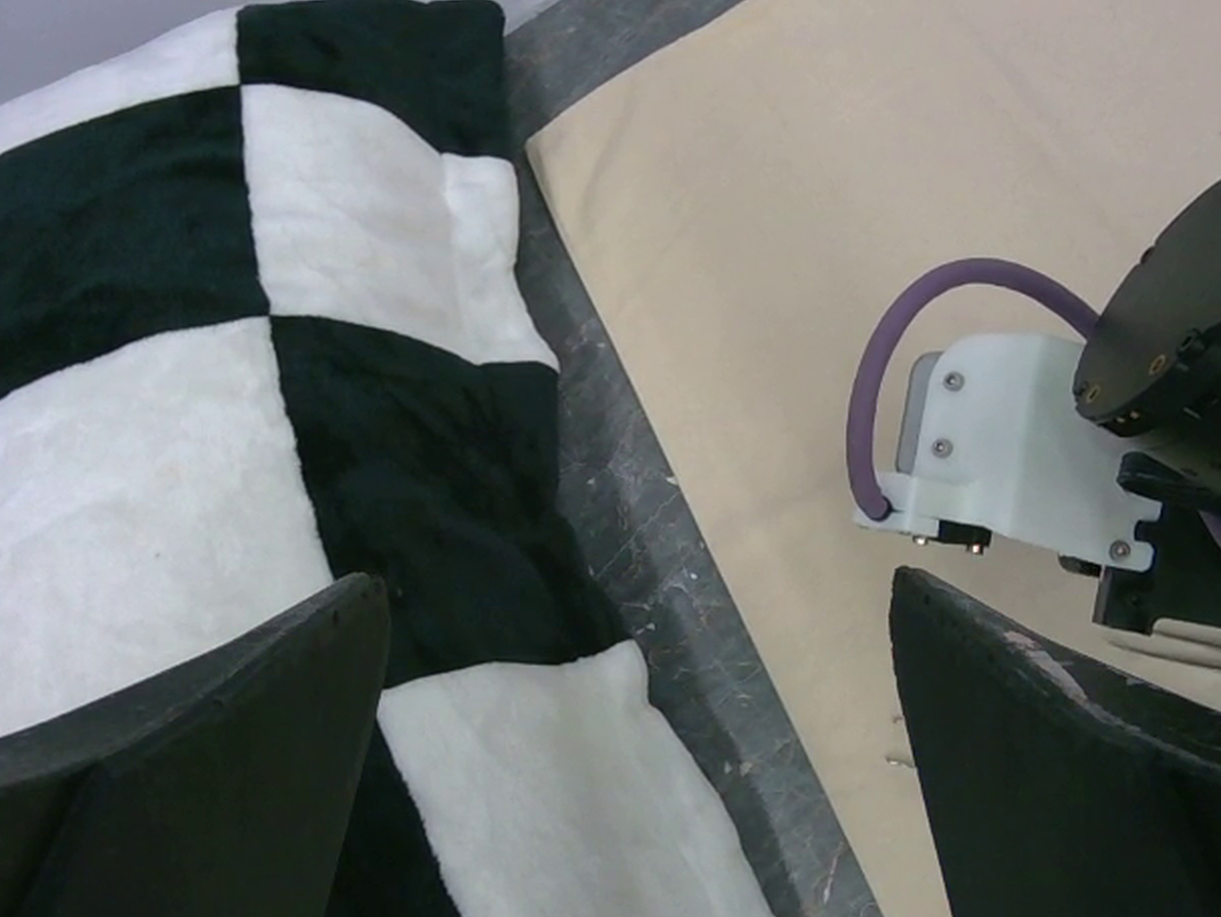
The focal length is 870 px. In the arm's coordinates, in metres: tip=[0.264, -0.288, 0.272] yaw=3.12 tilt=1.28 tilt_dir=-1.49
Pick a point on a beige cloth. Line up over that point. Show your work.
Beige cloth: at (855, 140)
Where the gripper would land: (829, 735)
Gap right in the image: about 0.041 m
Gap up in the image: about 0.301 m
Image right, in the arm's axes = (cos(yaw), sin(yaw)) = (cos(3.12), sin(3.12)) = (-1.000, 0.022)
Image up, in the arm's axes = (-sin(yaw), cos(yaw)) = (-0.022, -1.000)
Move = gap right * image right + gap up * image up = 0.041 * (-1.000, 0.022) + 0.301 * (-0.022, -1.000) = (-0.048, -0.300) m
Goal = tip + move = (0.264, -0.288) + (-0.048, -0.300) = (0.216, -0.588) m
Length of the move = sqrt((-0.048)^2 + (-0.300)^2) = 0.304 m
Lined up to begin with (within 0.02 m)? 0.304 >= 0.02, so no
